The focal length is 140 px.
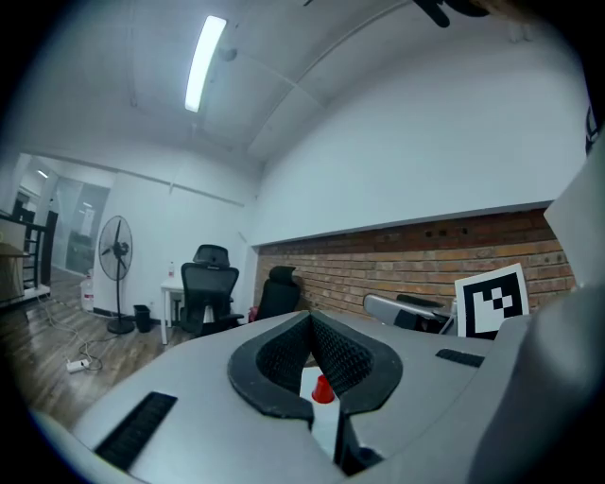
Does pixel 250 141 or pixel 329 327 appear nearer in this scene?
pixel 329 327

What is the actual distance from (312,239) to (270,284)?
0.621m

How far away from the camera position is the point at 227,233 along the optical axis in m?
2.211

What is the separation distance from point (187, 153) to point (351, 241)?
2895mm

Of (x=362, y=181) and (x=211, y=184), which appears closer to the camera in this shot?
(x=362, y=181)

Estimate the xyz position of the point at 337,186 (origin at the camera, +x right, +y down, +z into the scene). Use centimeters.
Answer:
(23.0, -40.8, 103.6)

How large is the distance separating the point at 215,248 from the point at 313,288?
98.2 centimetres

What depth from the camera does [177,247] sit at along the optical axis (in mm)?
1698

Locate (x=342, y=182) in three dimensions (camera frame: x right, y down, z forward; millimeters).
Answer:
(261, -428, 1007)

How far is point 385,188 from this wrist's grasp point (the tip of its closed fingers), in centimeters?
84.8

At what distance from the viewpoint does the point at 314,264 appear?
1.288 meters

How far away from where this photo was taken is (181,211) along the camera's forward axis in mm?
1774

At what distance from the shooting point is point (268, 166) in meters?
2.455

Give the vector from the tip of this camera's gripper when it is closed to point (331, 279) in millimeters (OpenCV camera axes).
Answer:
(180, 254, 994)

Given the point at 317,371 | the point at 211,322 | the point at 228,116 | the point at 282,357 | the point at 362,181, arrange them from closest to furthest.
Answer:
the point at 282,357, the point at 317,371, the point at 362,181, the point at 211,322, the point at 228,116

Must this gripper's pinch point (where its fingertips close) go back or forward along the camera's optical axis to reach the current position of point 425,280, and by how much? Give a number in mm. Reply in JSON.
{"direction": "forward", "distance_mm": 501}

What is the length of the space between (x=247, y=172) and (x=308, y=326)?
2993mm

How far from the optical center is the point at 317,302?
46.03 inches

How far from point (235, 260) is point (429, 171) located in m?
2.581

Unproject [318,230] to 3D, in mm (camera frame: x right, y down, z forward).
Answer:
(83, -82, 1121)

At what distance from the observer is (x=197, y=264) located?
1.020m

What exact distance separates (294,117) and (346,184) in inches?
60.40

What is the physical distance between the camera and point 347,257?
3.394ft

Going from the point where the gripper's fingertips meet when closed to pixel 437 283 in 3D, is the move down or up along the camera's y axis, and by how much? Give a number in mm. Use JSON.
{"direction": "down", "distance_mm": 163}

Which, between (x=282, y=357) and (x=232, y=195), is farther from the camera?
(x=232, y=195)

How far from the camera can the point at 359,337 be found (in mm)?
69

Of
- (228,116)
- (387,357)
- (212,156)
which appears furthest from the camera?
(212,156)
